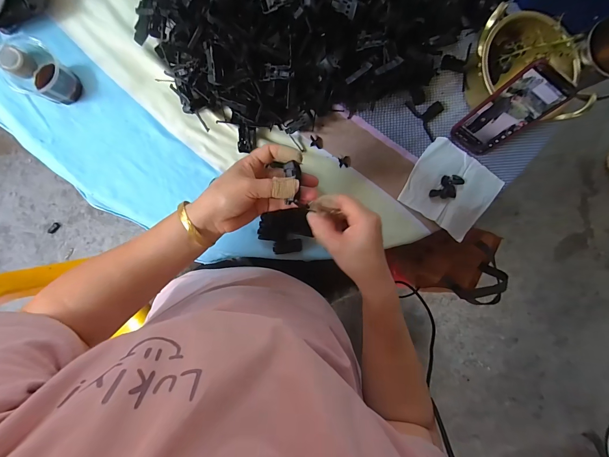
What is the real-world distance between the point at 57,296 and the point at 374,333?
0.33 m

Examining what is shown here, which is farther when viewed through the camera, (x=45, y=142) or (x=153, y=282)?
(x=45, y=142)

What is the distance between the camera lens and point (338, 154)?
20.25 inches

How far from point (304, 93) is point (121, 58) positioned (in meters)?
0.29

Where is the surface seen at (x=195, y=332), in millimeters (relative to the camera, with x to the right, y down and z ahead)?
(-83, 80, 229)

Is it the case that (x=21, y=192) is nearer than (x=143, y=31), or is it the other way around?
(x=143, y=31)

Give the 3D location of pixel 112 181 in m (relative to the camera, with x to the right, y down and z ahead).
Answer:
(-0.300, -0.073, 0.468)

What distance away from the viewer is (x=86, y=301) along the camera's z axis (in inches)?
11.35

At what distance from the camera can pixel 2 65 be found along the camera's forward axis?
16.41 inches

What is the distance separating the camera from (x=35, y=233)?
122.3 cm

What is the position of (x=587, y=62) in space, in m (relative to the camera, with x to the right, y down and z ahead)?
(0.478, -0.281, 0.505)

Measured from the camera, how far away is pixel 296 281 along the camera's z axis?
1.508 ft

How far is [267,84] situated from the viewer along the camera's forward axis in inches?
17.09

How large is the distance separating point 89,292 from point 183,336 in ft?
0.46

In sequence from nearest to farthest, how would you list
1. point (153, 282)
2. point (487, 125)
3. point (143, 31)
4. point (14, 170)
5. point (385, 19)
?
point (153, 282) < point (385, 19) < point (143, 31) < point (487, 125) < point (14, 170)

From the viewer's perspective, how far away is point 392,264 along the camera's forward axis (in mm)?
1032

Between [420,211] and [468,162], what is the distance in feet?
0.43

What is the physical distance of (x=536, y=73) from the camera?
1.375 feet

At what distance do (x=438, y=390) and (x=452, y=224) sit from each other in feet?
4.25

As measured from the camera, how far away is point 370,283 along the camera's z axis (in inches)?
12.67

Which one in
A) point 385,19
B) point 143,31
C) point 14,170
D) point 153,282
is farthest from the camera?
point 14,170

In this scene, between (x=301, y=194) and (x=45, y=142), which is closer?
(x=301, y=194)

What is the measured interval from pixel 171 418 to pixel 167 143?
1.369 ft
